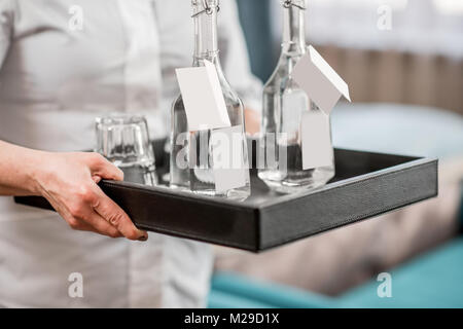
Question: Give me the range from the camera to the clear drinking glass near (128,146). Report lengths in m. Number only.
Answer: 1.53

Question: Give me the range from the camera to pixel (103,31). Report lengths in m. Number only.
Answer: 1.62

Question: Give me the range from the camera to the white paper tag near (203,98). Report lengths in m. Number only.
Answer: 1.35

Question: Give me the range from the camera to the black leather tray. Report lengths in m. Number only.
Answer: 1.29

Question: Give me the range from the camera to pixel (120,13). Report lengths in m. Number only.
Answer: 1.64

Question: Give me the range from the camera to pixel (135,79). Report lengths in m. Number only.
Answer: 1.66

Question: Find the distance between pixel (10,64) and the camera. Report lengths in m. Number only.
Answer: 1.57

Question: Compute the norm of the vector from the black leather tray near (272,208) to the white paper tag near (203,98). Report lengths in m. Number only.
Answer: 0.15

